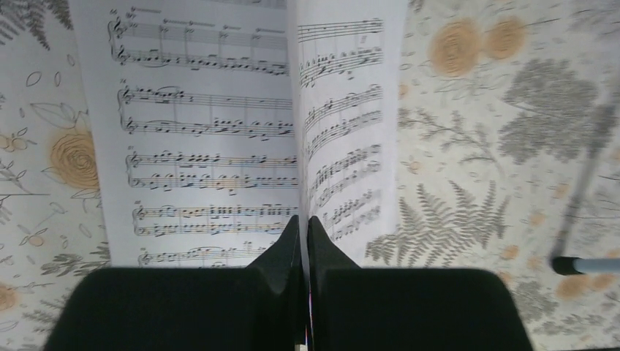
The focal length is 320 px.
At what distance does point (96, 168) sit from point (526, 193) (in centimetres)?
36.8

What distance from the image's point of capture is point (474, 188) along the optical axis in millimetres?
286

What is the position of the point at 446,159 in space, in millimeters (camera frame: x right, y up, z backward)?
(116, 16, -269)

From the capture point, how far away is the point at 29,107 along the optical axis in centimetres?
20.0

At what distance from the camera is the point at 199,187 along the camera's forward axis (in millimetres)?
240

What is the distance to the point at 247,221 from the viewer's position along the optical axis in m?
0.258

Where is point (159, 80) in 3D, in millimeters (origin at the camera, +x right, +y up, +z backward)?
(-100, 65, -207)

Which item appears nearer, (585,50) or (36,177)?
(36,177)

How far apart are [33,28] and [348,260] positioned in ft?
0.752

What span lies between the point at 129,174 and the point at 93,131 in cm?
3.6

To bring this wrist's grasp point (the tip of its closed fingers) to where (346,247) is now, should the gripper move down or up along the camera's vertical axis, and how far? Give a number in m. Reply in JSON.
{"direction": "down", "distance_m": 0.042}

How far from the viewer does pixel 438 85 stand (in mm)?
242

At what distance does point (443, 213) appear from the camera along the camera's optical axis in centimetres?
29.2

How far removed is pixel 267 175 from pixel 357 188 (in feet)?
0.240

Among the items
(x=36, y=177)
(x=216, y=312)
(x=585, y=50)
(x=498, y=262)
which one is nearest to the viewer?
(x=216, y=312)

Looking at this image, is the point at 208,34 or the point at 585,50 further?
the point at 585,50

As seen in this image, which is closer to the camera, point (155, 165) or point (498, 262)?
point (155, 165)

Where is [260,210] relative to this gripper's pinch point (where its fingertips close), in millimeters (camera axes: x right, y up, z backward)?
(-39, -7, -107)

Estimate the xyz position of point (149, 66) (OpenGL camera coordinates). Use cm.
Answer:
(-10.5, 7.3, -20.2)

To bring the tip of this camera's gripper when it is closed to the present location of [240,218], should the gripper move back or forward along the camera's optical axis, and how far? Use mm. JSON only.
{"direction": "forward", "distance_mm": 106}

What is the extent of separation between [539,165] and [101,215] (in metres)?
0.377

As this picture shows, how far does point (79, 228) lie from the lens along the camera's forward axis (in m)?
0.237

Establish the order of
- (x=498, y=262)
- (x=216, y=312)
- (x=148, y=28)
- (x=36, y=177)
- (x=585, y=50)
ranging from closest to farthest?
(x=216, y=312) → (x=148, y=28) → (x=36, y=177) → (x=585, y=50) → (x=498, y=262)

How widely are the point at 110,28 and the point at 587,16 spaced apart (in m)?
0.343

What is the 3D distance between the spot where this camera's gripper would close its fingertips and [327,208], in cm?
10.4

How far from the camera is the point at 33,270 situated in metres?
0.244

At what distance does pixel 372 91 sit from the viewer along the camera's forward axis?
0.757 ft
